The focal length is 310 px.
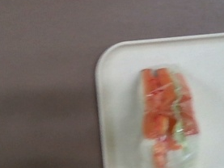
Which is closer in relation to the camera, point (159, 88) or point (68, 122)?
point (159, 88)

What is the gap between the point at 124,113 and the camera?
1.158 ft

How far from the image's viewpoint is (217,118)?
350 millimetres

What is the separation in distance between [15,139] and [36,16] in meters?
0.143

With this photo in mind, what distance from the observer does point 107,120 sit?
1.162 ft

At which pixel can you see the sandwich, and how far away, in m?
(167, 134), 0.333 m

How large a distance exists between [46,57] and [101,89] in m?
0.070

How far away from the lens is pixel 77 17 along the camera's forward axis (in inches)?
13.59

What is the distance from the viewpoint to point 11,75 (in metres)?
0.355

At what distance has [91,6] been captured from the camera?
344 mm

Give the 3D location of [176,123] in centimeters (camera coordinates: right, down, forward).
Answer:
(6.7, 4.1, 33.0)

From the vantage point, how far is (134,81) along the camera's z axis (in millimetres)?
349

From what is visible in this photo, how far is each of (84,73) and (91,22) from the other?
55mm

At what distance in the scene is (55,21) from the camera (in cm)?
34.7

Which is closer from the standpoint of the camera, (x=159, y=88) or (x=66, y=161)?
(x=159, y=88)

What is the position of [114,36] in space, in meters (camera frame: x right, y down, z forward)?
(0.002, -0.049, 0.346)

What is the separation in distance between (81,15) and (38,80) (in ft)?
0.280
